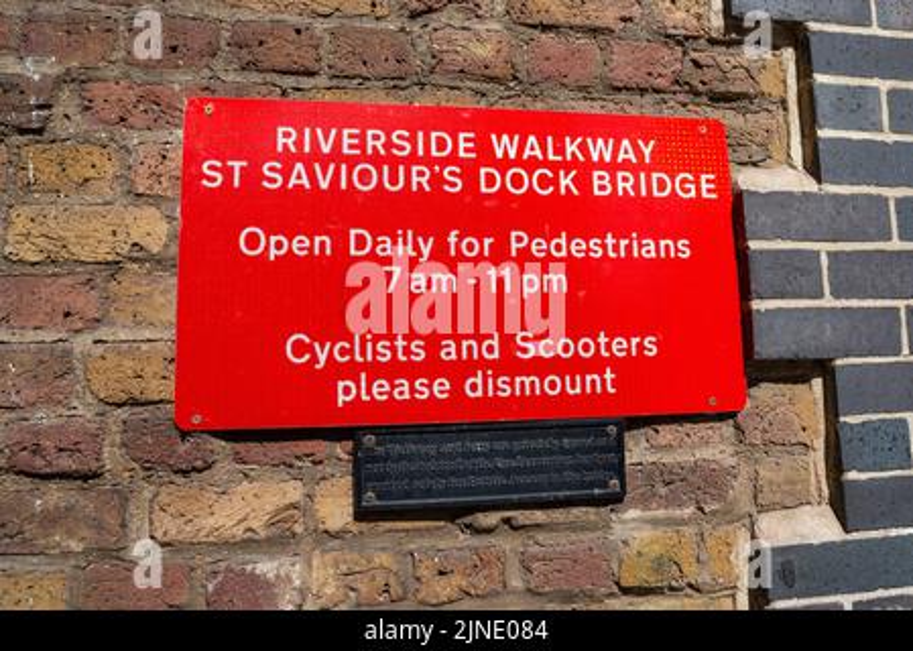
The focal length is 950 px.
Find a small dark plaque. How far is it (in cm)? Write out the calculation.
Pixel: (489, 464)
Edge pixels: (356, 470), (623, 458)
Size in pixels = sqrt((623 - 356)**2 + (470 - 458)**2) = 267 px
Real size ~ 38.9 cm
Depth = focal length * real size / size in pixels = 950 * 38.9 / 267 = 138.4 cm
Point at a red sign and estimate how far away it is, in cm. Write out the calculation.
Pixel: (450, 267)
Edge pixels: (181, 263), (735, 271)
Size in pixels = sqrt((735 - 181)**2 + (271 - 263)**2) = 554 px
Real size ~ 81.1 cm
Depth = focal length * real size / size in pixels = 950 * 81.1 / 554 = 139.1 cm
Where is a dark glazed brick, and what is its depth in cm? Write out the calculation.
Pixel: (816, 216)
Edge pixels: (745, 214), (889, 220)
Size in pixels = sqrt((889 - 745)**2 + (220 - 214)**2) = 144 px
Real size ~ 22.1 cm
Depth = focal length * real size / size in pixels = 950 * 22.1 / 144 = 145.8 cm
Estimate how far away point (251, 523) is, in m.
1.347
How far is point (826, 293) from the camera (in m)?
1.451
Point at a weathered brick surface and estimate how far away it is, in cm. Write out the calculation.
Pixel: (228, 513)
Edge pixels: (153, 517), (301, 507)
Size in pixels = sqrt((301 - 153)**2 + (517 - 507)**2) = 148 px
Real size ~ 21.0 cm
Depth = focal length * real size / size in pixels = 950 * 21.0 / 148 = 134.8 cm
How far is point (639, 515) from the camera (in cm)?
143.0
